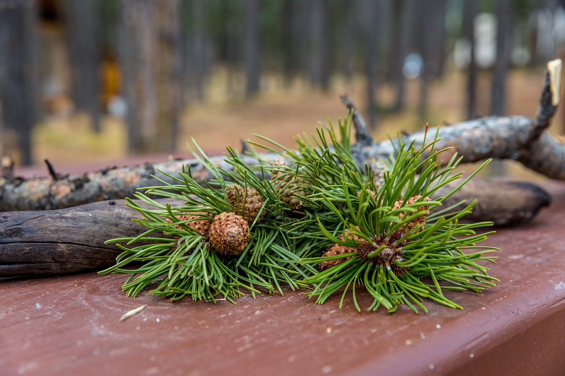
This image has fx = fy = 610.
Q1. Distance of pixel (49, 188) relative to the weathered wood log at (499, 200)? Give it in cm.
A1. 42.2

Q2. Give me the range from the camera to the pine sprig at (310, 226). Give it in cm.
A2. 44.5

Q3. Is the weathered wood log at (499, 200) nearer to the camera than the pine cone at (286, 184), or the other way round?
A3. pine cone

